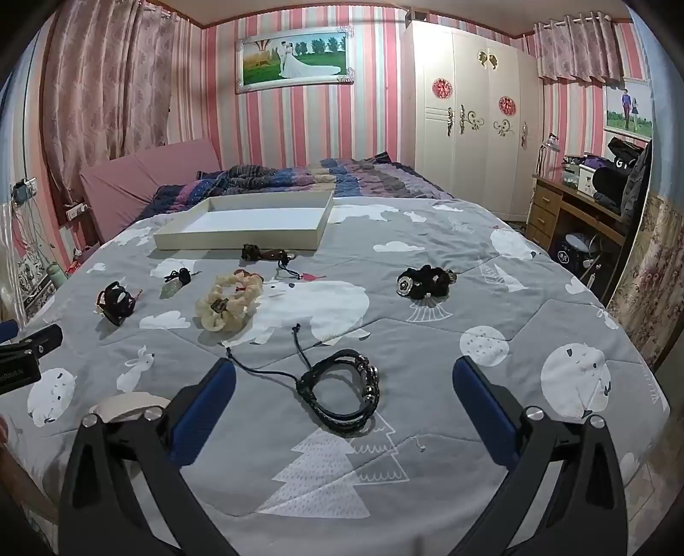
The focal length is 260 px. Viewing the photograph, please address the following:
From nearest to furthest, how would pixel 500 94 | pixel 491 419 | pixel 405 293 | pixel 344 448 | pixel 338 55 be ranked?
pixel 491 419
pixel 344 448
pixel 405 293
pixel 500 94
pixel 338 55

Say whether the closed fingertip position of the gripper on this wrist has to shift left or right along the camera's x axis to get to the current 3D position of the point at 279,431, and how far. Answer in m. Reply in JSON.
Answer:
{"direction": "left", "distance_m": 0.047}

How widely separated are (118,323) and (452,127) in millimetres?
2765

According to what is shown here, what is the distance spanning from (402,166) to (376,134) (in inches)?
24.51

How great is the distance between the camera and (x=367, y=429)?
16.7cm

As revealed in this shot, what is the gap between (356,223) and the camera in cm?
50.1

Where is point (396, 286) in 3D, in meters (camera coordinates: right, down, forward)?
(0.067, 0.006, 0.323)

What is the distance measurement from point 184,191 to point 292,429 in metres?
1.919

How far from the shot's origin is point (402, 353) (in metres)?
0.232

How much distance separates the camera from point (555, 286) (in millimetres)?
309

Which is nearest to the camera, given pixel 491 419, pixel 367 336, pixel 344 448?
pixel 491 419

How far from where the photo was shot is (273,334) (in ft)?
0.830

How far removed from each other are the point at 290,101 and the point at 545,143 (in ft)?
9.510

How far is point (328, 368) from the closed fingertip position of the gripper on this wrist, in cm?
9.8

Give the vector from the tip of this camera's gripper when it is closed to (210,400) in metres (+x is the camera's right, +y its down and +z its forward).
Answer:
(-0.050, 0.007, -0.048)

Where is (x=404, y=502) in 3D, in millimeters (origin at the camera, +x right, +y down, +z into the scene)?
(39, 138, 117)

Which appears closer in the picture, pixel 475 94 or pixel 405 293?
pixel 405 293

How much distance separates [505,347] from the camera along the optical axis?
0.742 feet

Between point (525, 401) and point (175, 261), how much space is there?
20.27 inches

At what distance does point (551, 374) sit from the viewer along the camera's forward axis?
0.614 feet

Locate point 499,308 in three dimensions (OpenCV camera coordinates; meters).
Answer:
(0.190, 0.033, 0.278)

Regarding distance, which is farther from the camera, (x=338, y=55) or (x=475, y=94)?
(x=338, y=55)

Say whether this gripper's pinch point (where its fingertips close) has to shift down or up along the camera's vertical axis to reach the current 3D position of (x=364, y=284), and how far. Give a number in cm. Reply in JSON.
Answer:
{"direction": "up", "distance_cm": 3.2}

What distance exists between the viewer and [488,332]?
24.7 cm

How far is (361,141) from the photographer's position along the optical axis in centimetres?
272.5

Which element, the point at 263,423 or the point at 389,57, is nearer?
the point at 263,423

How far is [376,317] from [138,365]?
263 mm
